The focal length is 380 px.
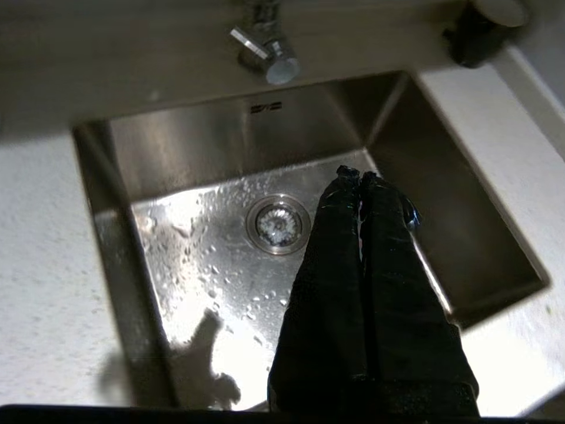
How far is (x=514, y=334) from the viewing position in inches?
16.65

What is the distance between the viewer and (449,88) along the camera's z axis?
594 mm

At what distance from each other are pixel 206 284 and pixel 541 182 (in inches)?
20.79

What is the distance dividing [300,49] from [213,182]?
257mm

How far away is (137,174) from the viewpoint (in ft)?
1.90

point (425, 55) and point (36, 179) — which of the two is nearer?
point (36, 179)

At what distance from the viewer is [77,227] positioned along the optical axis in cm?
41.0

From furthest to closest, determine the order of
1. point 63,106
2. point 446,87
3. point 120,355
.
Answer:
point 446,87
point 63,106
point 120,355

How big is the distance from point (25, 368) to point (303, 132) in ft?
1.56

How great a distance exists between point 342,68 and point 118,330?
1.502ft

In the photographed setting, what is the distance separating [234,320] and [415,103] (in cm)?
45.0

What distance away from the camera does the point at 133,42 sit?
51.4 centimetres

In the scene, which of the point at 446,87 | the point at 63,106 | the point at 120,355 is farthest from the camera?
the point at 446,87

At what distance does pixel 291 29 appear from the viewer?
0.58m

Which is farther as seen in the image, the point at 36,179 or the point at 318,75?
the point at 318,75

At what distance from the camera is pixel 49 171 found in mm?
433

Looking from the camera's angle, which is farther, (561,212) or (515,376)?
(561,212)

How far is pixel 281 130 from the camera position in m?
0.63

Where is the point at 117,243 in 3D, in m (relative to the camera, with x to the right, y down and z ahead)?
(-0.203, 0.039, 0.499)

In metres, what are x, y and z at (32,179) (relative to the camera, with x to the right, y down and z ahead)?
(-0.258, -0.034, 0.426)

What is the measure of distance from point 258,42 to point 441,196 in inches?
14.58

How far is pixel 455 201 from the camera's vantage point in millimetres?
590

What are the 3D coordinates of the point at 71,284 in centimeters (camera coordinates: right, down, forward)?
(-19.8, 6.9, 38.4)
